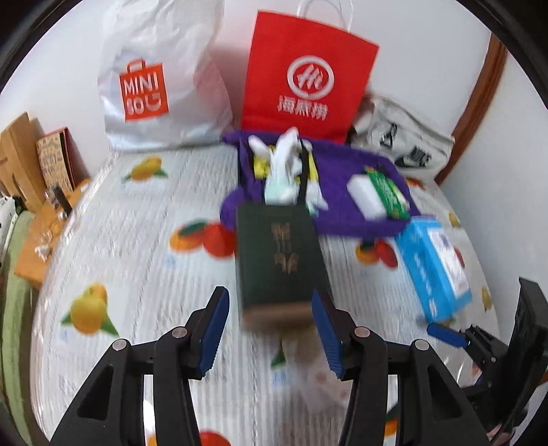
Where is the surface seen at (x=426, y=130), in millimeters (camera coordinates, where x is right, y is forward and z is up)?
(393, 371, 274)

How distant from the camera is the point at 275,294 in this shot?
6.34 inches

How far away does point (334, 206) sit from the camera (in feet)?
1.050

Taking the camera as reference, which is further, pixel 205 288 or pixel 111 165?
pixel 111 165

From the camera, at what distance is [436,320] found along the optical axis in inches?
8.49

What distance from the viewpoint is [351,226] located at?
26.8cm

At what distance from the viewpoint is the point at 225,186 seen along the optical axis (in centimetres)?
30.5

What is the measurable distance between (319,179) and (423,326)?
299 millimetres

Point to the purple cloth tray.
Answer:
(346, 213)

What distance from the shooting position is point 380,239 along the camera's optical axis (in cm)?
30.3

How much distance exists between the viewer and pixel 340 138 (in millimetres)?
402

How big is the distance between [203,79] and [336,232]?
302 mm

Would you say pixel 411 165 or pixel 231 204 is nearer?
pixel 231 204

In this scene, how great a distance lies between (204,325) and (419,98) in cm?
72.2

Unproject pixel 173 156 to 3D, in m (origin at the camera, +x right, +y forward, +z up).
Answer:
(-0.173, 0.325, 0.145)

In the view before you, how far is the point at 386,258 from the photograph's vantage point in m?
0.288

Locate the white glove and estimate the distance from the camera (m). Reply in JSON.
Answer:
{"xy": [284, 165], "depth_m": 0.276}

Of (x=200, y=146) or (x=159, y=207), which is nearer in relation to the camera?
(x=159, y=207)

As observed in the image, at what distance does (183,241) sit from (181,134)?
0.197m
